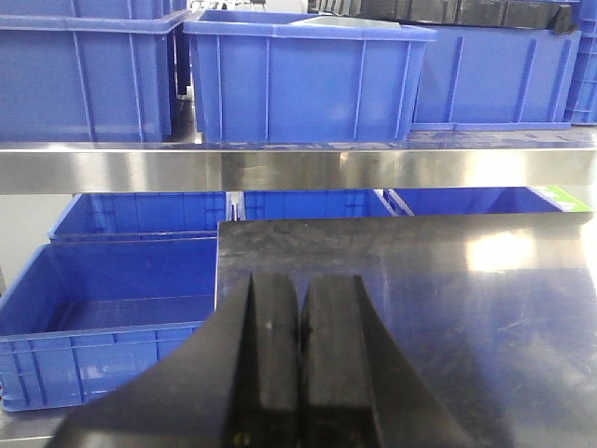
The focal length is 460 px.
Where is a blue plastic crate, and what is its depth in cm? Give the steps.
Position in the image: (278, 81)
Edge pixels: (193, 75), (418, 80)
Apparent size = √((418 − 193)² + (80 − 75)²) = 225 px
Real size ≈ 32.0 cm
Depth = focal length × real size / apparent size = 460 × 32.0 / 225 = 65.4 cm
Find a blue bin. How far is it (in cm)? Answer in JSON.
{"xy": [94, 312], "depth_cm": 108.9}
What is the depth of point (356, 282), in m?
0.111
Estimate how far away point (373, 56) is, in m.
0.645
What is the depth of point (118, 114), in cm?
61.4
